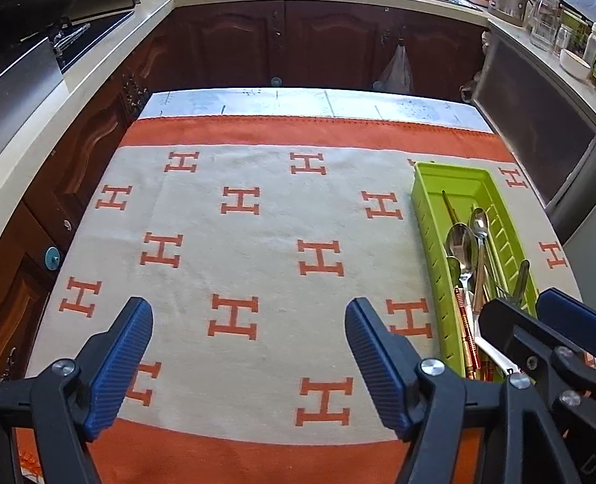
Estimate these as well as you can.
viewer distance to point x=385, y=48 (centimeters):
101
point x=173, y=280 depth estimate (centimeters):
35
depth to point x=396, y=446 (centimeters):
26
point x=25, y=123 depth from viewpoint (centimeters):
35
